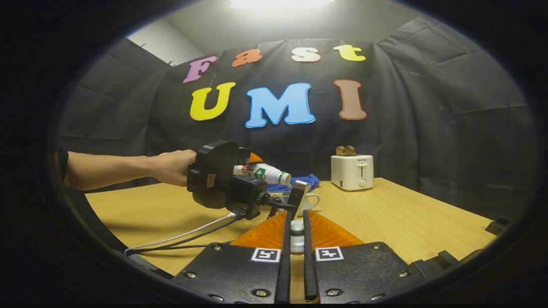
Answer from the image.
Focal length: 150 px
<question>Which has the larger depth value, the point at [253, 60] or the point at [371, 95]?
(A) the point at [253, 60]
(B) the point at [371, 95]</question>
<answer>A</answer>
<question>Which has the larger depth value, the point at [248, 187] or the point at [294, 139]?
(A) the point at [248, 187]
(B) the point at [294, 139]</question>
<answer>B</answer>
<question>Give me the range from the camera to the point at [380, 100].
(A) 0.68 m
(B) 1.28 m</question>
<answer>A</answer>
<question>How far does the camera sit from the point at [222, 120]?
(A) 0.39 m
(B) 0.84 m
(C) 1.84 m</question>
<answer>B</answer>
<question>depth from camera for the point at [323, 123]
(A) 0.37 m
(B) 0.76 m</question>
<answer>B</answer>
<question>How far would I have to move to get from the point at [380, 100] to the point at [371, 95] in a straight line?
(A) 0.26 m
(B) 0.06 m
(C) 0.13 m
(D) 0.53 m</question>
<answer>B</answer>
